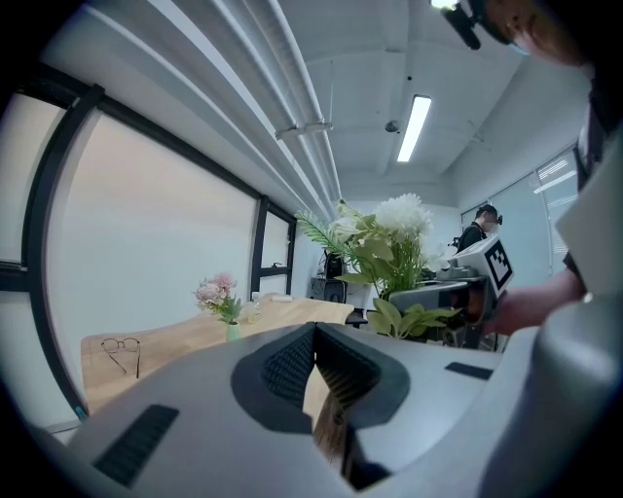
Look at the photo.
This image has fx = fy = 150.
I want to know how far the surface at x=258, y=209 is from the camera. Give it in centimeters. 157.1
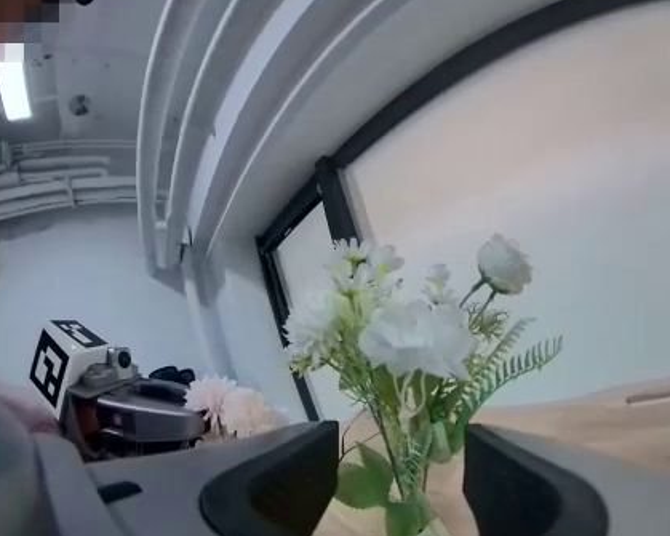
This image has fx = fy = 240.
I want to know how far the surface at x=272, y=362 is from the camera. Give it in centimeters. 171.0
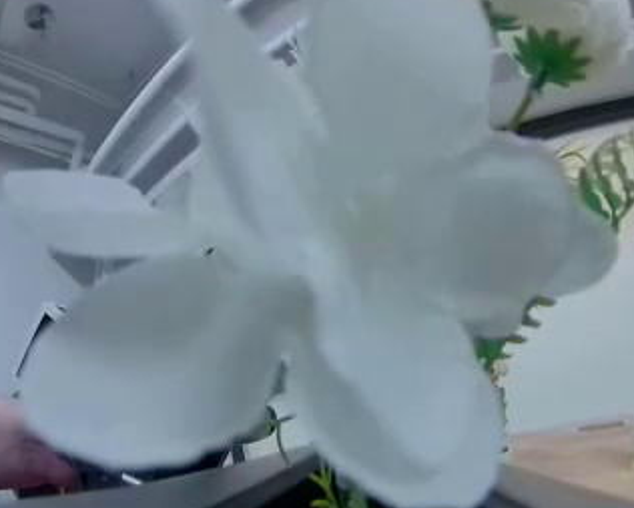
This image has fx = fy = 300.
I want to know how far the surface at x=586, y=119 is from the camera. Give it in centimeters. 85.6
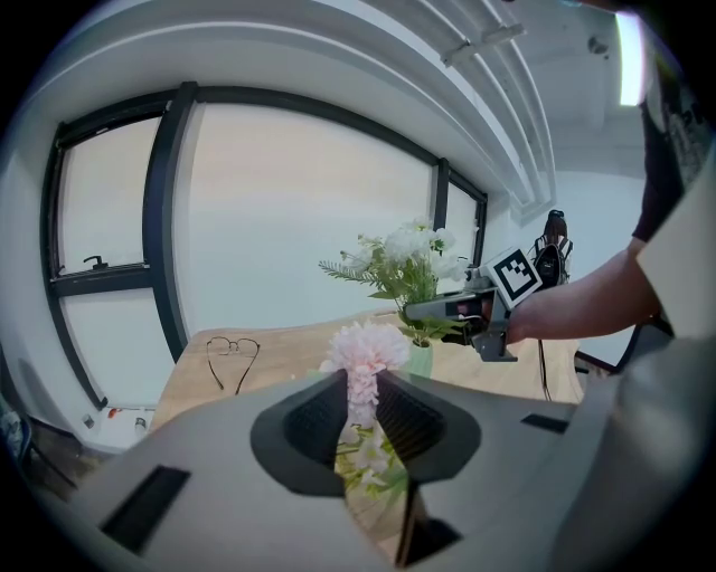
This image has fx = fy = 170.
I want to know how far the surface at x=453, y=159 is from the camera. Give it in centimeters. 102.5
